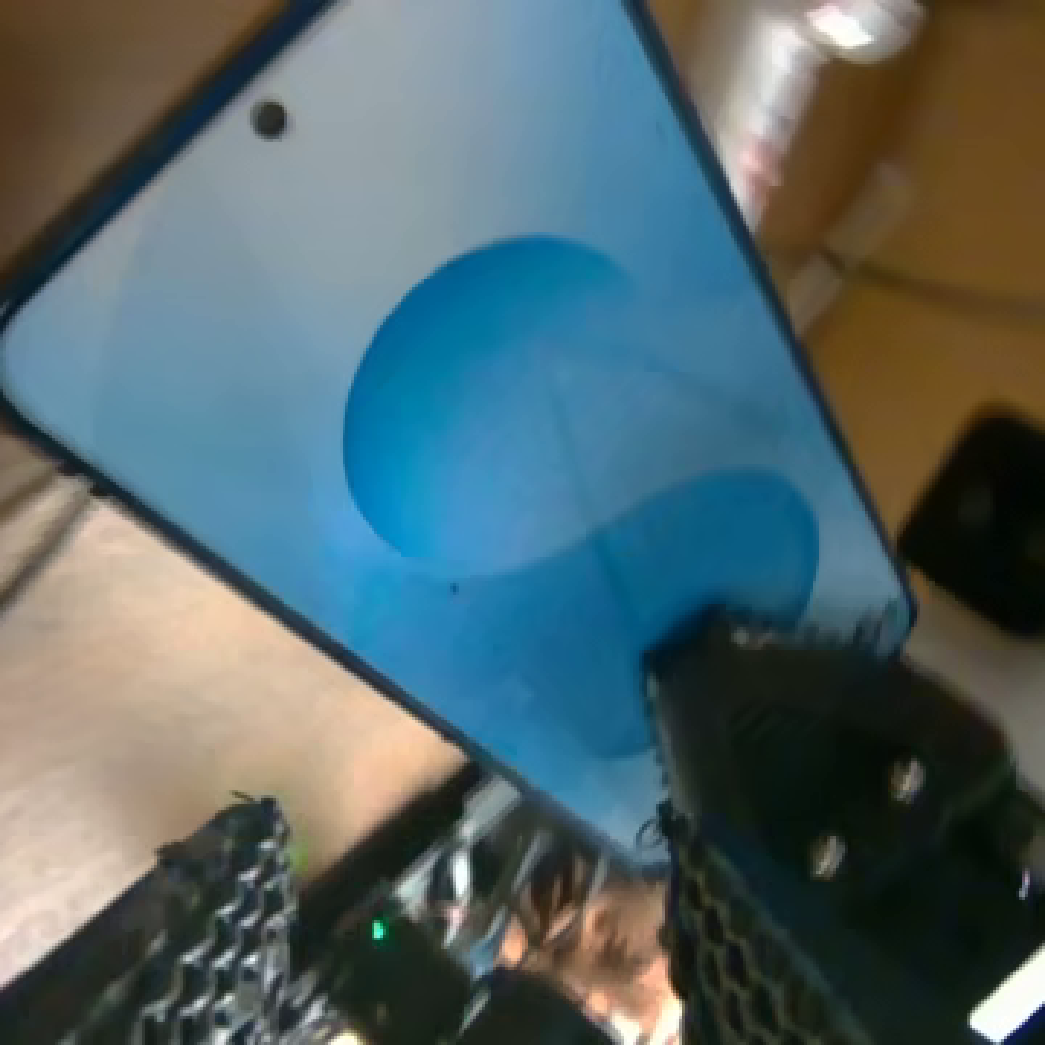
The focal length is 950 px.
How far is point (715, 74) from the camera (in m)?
0.391
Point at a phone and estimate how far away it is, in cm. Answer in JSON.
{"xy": [387, 335], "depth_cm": 9.7}
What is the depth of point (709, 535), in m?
0.142
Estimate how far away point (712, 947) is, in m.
0.089
